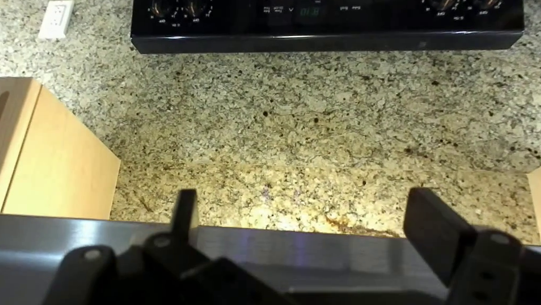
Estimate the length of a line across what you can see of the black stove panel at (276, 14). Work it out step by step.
Physical span ≈ 75.6 cm
Opposite edges: (132, 14), (523, 14)
Apparent span = 523 - 132 = 391 px
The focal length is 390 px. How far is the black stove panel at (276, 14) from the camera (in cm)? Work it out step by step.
Distance = focal length × physical span / apparent span = 390 × 75.6 / 391 = 75.4 cm
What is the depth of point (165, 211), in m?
0.755
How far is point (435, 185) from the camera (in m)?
0.710
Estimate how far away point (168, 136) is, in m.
0.812
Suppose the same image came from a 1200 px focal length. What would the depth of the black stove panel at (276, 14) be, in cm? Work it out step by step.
Distance = focal length × physical span / apparent span = 1200 × 75.6 / 391 = 232.0 cm
